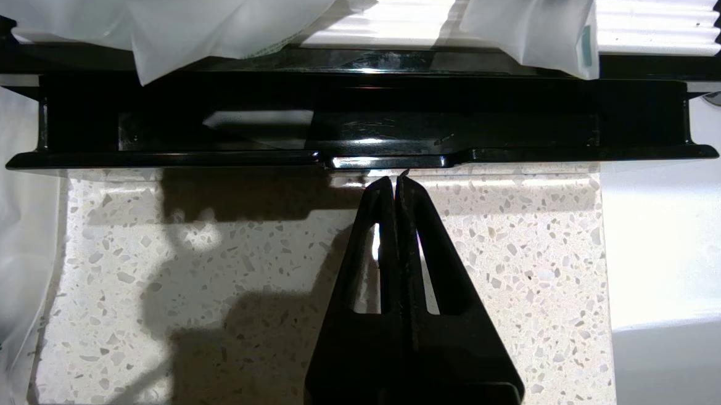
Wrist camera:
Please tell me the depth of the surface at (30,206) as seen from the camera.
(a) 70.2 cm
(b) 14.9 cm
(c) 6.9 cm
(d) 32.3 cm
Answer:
b
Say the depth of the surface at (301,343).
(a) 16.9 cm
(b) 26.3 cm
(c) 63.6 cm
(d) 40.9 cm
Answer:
a
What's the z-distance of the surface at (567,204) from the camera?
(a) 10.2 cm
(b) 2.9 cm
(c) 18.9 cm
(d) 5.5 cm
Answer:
c
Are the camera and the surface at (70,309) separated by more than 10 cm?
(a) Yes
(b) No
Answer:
a
